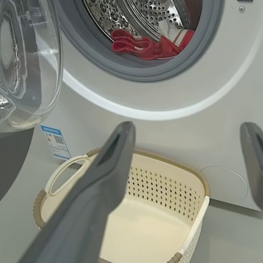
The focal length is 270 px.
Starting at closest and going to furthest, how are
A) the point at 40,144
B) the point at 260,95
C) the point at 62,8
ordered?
the point at 260,95, the point at 62,8, the point at 40,144

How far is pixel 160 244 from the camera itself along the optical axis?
529mm

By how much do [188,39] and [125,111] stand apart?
7.10 inches

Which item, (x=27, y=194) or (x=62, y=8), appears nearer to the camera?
(x=62, y=8)

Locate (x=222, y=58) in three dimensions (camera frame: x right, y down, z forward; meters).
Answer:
(0.133, -0.107, 0.376)

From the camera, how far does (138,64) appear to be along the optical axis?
485 mm

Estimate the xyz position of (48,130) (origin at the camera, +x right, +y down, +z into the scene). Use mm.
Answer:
(-187, -5, 662)

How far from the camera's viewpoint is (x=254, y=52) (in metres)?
0.34

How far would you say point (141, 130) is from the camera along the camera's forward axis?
1.720ft

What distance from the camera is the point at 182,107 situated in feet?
1.52

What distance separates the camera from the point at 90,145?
0.63 meters

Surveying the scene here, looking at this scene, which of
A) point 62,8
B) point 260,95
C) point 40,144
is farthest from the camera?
point 40,144

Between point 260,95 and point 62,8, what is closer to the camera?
point 260,95

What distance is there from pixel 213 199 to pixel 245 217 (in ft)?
0.25

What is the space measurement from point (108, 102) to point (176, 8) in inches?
13.99

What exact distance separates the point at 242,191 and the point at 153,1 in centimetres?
52.4

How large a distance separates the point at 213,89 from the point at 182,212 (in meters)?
0.27

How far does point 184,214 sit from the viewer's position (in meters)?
0.55

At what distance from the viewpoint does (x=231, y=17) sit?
13.22 inches

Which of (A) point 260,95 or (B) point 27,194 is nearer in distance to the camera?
(A) point 260,95

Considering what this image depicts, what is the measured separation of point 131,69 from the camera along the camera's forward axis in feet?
1.55

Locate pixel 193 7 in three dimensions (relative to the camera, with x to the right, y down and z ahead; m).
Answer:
(0.159, -0.326, 0.668)

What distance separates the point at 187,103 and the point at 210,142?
81 millimetres
